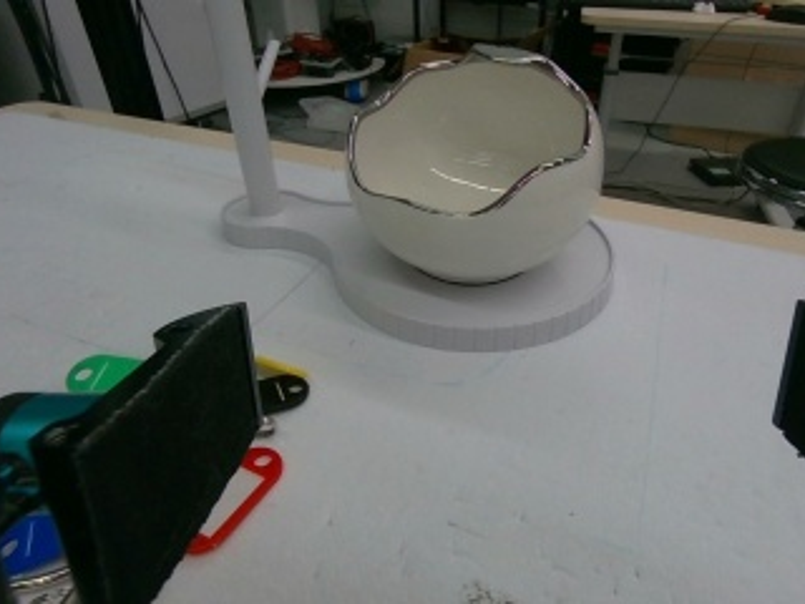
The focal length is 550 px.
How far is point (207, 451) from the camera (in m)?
0.074
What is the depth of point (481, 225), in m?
0.243
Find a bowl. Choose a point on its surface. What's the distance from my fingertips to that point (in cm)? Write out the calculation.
Where the fingertips would meet: at (501, 333), depth ≈ 11.2 cm
Bowl: at (471, 169), depth ≈ 33.1 cm
Ahead = object depth − fingertip depth = 33.1 − 11.2 = 21.9 cm
Right of the fingertips ≈ 0.0 cm
Down from the fingertips ≈ -8.6 cm
Total distance = √(ahead² + right² + down²) = √(21.9² + 0.0² + (-8.6)²) = 23.5 cm
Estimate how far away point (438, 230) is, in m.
0.247
